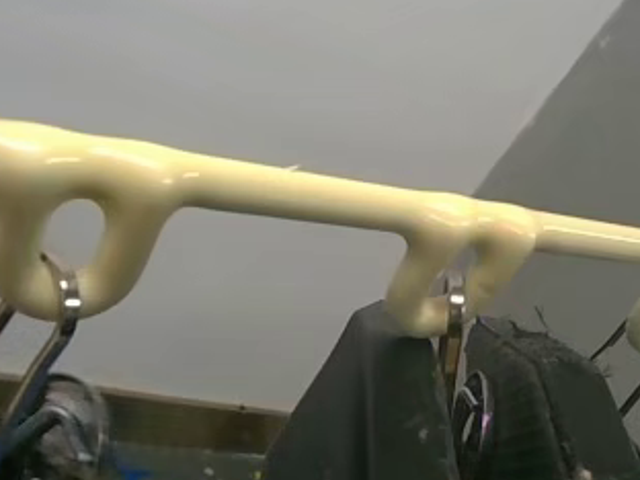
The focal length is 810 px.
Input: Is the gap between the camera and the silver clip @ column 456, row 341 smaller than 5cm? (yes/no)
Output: no
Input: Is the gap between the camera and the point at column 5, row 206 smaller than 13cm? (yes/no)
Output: yes
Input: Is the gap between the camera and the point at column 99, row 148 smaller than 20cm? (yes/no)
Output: yes
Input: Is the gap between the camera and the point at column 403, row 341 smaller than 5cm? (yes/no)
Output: no
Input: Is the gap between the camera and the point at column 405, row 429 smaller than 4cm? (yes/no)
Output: no
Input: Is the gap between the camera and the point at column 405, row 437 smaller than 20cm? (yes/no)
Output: yes
